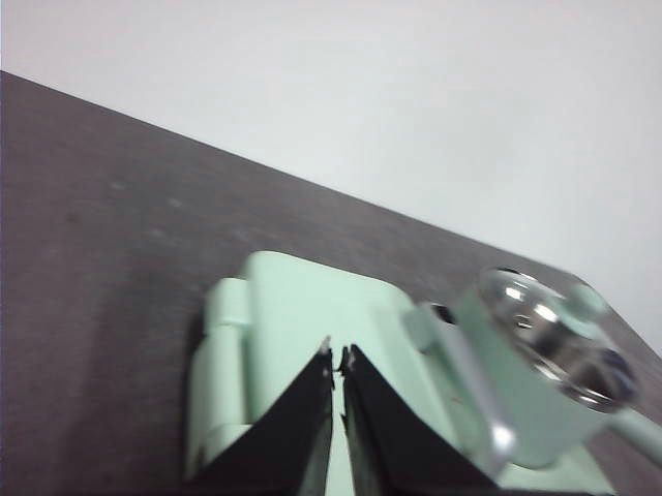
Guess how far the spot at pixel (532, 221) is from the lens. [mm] 979 millimeters.
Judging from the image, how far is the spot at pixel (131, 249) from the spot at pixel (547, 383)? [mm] 378 millimeters.
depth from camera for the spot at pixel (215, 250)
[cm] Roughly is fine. 51 centimeters.
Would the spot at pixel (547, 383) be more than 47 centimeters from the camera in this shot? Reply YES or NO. NO.
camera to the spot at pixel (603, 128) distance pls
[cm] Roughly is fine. 87 centimeters.
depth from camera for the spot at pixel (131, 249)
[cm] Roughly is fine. 45 centimeters.
